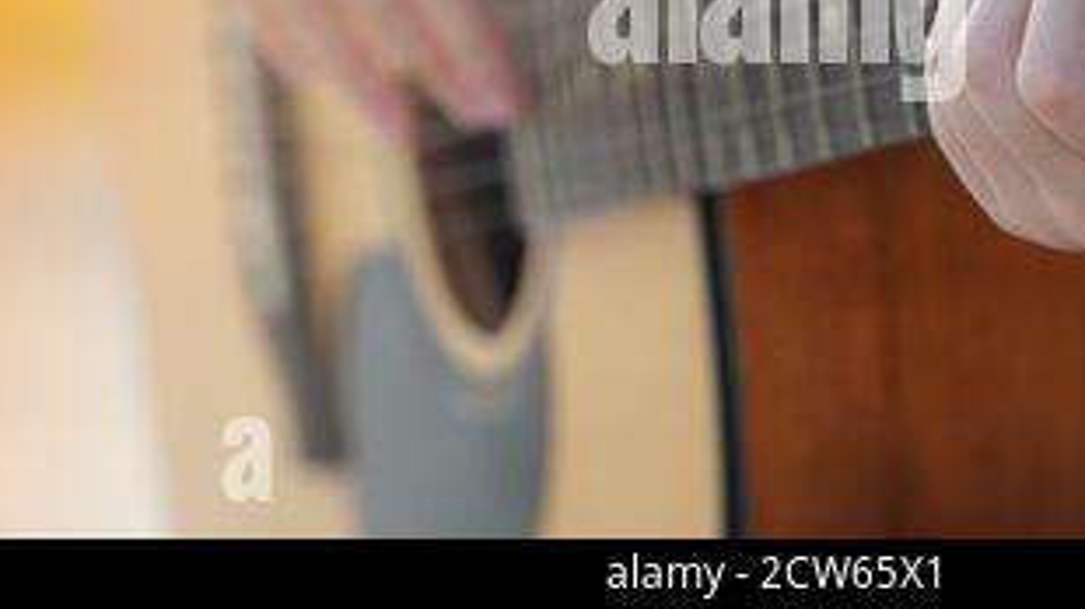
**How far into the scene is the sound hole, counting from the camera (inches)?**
around 44.3 inches

